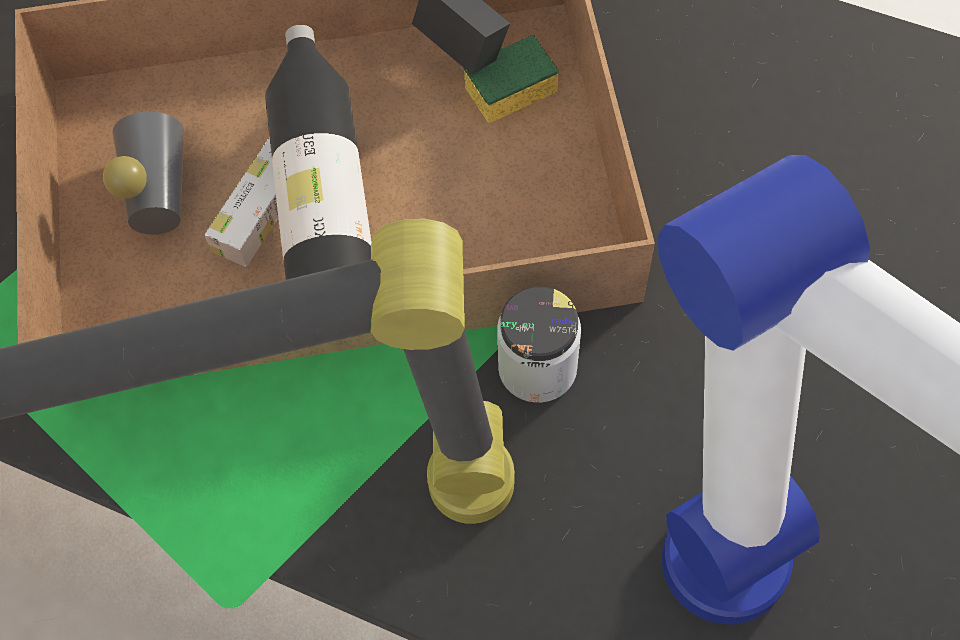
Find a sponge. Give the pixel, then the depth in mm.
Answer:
[513, 79], 1407 mm

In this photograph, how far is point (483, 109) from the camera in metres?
1.421

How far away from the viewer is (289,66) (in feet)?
4.349

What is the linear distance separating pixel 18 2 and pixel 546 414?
0.811 metres

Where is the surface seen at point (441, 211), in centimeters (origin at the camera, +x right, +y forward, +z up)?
(-4.1, 138.1, 11.6)

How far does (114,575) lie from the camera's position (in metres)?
2.008

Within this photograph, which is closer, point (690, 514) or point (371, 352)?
point (690, 514)

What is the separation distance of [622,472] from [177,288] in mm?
497

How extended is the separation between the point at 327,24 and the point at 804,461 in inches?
27.99

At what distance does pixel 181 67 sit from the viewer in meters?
1.475

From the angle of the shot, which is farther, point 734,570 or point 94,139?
point 94,139

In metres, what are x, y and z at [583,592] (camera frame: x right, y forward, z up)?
(0.096, 1.197, -0.253)

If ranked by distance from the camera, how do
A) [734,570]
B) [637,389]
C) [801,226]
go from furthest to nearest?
[637,389] > [734,570] > [801,226]

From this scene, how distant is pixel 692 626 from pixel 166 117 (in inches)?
29.31

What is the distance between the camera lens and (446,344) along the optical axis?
88.8cm

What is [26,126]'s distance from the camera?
51.96 inches

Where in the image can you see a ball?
(124, 177)

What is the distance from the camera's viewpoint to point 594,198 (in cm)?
138.3

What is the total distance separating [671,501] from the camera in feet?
4.050
